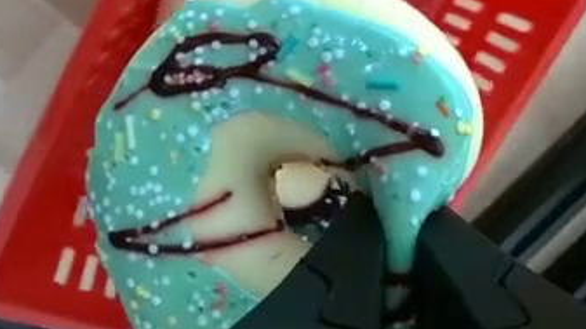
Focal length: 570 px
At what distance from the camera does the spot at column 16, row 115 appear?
19.0 centimeters
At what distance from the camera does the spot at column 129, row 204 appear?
10.4 centimeters
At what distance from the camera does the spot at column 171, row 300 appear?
10.5 centimeters
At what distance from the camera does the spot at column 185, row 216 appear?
10.2 centimeters
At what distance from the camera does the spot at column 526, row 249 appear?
23.7 centimeters
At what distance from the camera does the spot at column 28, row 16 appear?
17.8 centimeters
